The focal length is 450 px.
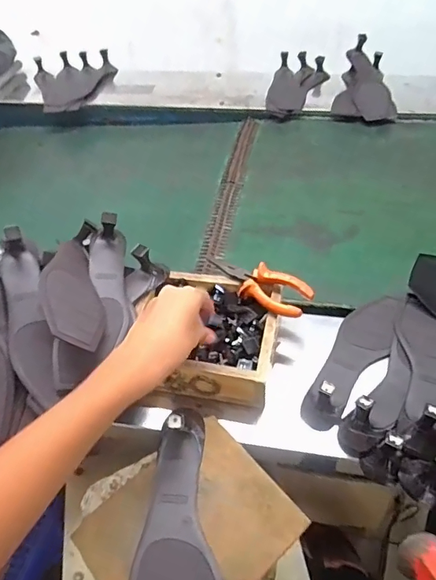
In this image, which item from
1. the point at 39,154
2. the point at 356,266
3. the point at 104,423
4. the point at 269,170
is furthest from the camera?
the point at 39,154

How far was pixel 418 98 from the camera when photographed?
1.04m

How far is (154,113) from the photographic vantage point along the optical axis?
1.07 m

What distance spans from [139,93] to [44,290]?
0.80 meters

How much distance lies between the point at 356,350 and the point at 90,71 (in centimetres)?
105.4

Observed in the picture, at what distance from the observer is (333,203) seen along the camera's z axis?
0.81m

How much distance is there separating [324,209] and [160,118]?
497mm

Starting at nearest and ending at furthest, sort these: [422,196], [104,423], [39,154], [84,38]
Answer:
1. [104,423]
2. [422,196]
3. [39,154]
4. [84,38]

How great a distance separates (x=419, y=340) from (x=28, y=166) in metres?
0.86

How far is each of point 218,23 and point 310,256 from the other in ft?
5.64

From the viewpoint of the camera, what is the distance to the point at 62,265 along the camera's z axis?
538 millimetres

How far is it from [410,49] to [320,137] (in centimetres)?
132.5

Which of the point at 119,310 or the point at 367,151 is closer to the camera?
the point at 119,310

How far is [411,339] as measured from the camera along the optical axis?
0.57m

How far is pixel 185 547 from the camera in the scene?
404mm

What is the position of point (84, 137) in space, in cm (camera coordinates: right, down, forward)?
(-31.9, -36.6, 106.7)

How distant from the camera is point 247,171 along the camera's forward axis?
897 mm

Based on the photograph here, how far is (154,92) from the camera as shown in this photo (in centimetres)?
112.4

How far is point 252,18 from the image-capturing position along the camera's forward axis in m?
2.20

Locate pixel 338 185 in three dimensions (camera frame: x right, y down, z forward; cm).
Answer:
(22.6, -19.8, 84.3)

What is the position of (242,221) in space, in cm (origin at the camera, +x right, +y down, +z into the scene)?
(4.4, -12.3, 79.8)

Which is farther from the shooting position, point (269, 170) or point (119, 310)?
point (269, 170)
